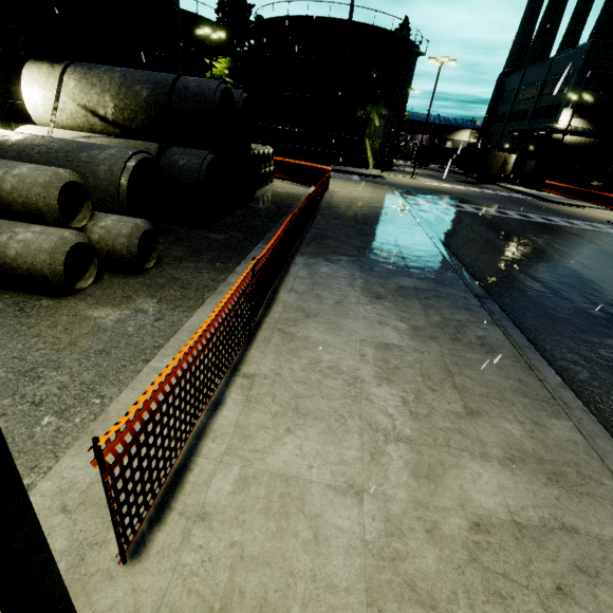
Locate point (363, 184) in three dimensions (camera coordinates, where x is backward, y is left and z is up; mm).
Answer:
(-23620, -3902, 8417)

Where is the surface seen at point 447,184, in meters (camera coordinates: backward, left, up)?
(-36.07, -14.84, 12.82)

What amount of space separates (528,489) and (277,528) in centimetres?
231

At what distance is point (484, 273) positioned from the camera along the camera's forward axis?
9685mm

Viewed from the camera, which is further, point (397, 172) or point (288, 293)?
point (397, 172)

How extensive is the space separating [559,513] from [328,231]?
883 centimetres

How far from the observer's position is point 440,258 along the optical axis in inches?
374

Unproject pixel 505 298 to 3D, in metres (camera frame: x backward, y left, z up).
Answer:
(-8.09, -4.73, 0.18)

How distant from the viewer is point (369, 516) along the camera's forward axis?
2635mm

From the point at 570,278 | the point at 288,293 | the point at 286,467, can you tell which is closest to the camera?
the point at 286,467

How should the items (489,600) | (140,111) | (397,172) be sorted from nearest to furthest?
(489,600) → (140,111) → (397,172)

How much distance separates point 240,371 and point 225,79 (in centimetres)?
4112

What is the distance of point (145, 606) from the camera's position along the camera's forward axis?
1964mm

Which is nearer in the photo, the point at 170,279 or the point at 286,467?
the point at 286,467

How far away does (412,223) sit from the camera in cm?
1346

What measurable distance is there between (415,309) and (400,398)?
2.70 m

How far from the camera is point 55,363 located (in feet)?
13.0

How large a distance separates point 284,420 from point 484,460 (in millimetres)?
1999

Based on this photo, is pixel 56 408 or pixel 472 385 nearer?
pixel 56 408

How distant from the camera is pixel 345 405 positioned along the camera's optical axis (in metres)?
3.73

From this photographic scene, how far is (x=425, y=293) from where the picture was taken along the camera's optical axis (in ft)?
23.0

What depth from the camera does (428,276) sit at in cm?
800

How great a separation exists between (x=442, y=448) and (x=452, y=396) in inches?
36.2
